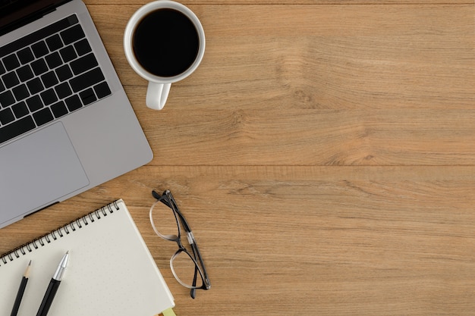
(1) What's the distance from my viewpoint to the eyeglass frame?
Solution: approx. 89.2 cm
(2) Distance from the eyeglass frame @ (177, 240) to the eyeglasses @ (187, 249)?
Solution: approx. 1.8 cm
(3) distance from camera to the black coffee?
Solution: approx. 82.8 cm
(4) Is the eyeglasses less than 200 cm out from the lens?
Solution: yes
(5) What is the direct line distance between the black coffee @ (165, 42) and the spot at pixel (227, 6)?
Solution: approx. 9.7 cm
(6) Camera distance of the spot at pixel (156, 236)?
Solution: approx. 90.1 cm
